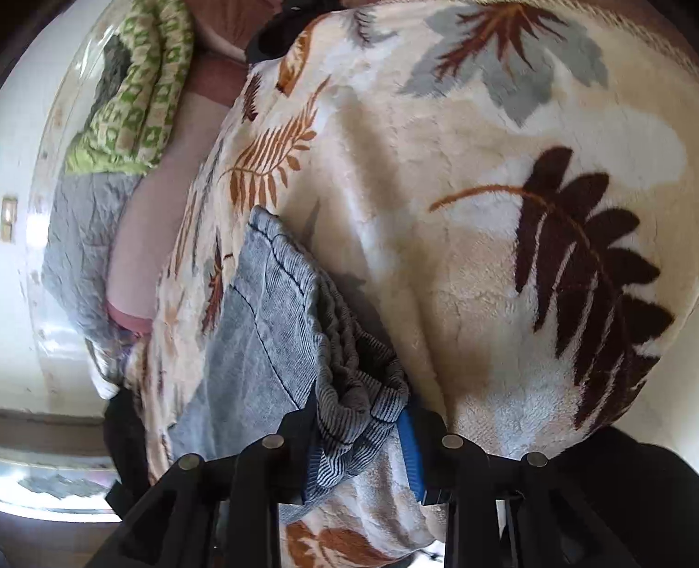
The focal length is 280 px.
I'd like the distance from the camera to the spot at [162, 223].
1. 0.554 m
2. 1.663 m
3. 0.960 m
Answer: 1
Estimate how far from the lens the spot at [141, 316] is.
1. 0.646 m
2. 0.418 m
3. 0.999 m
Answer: 1
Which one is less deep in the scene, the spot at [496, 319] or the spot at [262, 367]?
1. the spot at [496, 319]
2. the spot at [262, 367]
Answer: 1
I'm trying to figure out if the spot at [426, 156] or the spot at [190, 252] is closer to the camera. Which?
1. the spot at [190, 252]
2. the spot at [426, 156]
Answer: 2
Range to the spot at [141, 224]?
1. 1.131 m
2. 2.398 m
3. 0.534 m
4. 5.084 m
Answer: 3
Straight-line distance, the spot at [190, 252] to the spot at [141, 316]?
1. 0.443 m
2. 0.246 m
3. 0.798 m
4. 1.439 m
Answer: 1
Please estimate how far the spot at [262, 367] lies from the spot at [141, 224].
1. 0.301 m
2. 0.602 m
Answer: 2
